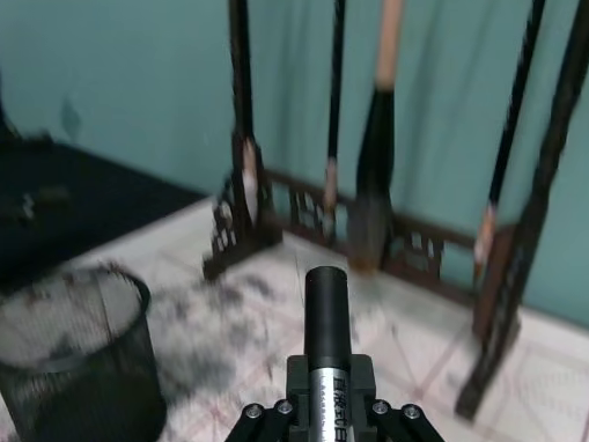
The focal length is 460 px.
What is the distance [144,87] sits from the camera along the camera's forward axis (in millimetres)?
636

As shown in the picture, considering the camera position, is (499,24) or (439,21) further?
(439,21)

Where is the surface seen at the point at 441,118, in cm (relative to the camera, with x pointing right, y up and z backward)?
(13.1, 9.1, -40.2)

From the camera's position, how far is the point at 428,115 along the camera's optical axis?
408mm

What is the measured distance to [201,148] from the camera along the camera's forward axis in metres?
0.61

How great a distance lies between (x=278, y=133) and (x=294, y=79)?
0.216 ft

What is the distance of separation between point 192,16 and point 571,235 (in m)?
0.45

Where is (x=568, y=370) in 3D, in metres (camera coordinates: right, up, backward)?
(0.185, -0.101, -0.299)

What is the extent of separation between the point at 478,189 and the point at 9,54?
0.83 meters

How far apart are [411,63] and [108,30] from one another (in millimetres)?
441

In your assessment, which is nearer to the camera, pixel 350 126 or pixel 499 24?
pixel 499 24

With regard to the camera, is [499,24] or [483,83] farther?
[483,83]

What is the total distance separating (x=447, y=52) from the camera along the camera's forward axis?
0.37 meters

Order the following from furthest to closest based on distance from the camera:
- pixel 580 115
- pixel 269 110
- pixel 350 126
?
1. pixel 269 110
2. pixel 350 126
3. pixel 580 115

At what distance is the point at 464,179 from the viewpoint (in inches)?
16.14

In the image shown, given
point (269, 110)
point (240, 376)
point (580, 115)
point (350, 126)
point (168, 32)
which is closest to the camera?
point (240, 376)

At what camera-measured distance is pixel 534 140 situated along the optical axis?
361 millimetres

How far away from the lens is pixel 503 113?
1.203ft

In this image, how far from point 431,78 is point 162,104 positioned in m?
0.38

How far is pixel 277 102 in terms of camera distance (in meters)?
0.51

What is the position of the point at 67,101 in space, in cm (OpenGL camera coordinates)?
(-38.1, 20.1, -77.4)

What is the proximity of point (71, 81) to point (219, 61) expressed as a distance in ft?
1.13

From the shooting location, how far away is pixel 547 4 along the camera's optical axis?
12.49 inches
